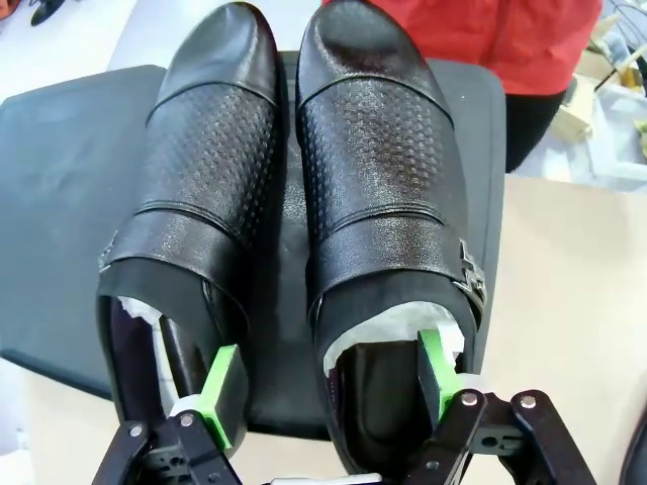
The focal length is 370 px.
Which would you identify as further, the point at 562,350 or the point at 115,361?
the point at 562,350

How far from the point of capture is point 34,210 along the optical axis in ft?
0.769

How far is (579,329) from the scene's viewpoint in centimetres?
28.2

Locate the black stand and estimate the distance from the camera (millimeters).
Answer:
(61, 181), 229 millimeters

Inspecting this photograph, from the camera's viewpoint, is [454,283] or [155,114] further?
[155,114]

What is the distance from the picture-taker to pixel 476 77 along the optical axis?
19.8 centimetres

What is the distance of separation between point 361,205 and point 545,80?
402 mm

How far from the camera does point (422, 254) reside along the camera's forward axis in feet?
0.419

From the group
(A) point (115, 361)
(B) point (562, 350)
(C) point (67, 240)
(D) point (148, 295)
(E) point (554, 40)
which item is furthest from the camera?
(E) point (554, 40)

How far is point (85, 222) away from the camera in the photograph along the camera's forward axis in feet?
0.758

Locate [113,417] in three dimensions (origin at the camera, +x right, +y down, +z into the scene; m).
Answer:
(-0.214, 0.170, 0.298)

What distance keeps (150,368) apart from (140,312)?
0.140 feet

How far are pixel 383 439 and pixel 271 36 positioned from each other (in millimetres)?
215

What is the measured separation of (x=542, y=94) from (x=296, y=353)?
1.460 ft

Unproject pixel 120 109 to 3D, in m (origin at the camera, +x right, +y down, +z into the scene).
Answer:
(-0.146, -0.099, 0.219)

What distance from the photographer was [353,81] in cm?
16.2

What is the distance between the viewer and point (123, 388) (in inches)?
6.38

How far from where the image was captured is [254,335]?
229 mm
